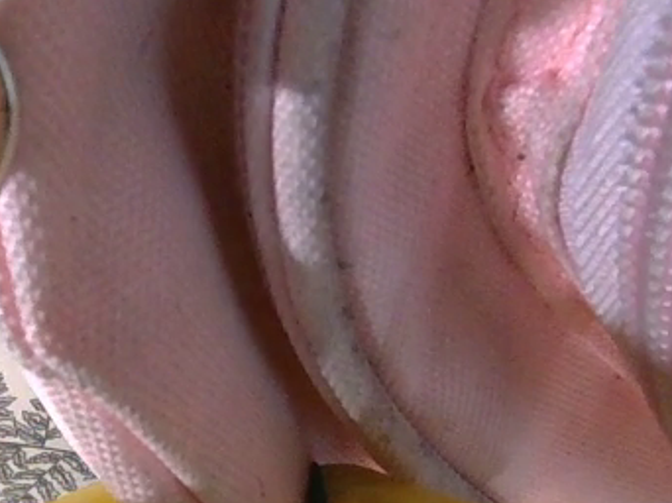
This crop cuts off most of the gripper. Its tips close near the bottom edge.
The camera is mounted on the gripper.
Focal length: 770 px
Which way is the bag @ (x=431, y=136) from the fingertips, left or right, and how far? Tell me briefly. 20 millimetres to the right.
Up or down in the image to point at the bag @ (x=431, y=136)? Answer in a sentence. Camera frame says up.
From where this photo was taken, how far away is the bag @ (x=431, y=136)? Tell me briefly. Depth: 86 millimetres.
